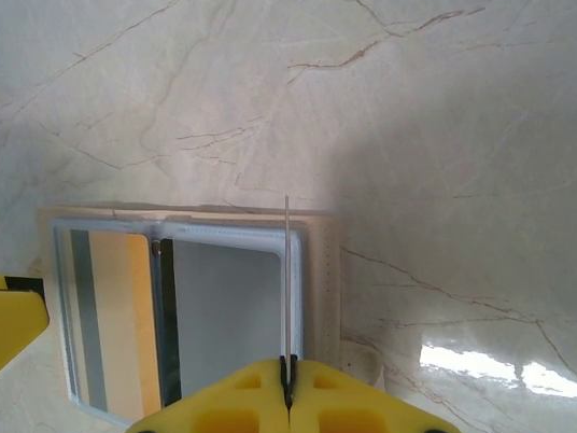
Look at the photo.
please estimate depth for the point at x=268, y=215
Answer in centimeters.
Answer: 14.5 cm.
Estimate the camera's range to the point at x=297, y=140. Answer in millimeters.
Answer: 139 mm.
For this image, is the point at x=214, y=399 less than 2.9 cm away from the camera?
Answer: No.
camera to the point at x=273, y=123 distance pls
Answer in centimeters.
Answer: 14.2 cm.
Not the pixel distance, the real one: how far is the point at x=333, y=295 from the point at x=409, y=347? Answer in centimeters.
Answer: 2.8 cm.
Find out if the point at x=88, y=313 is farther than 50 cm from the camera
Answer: No.
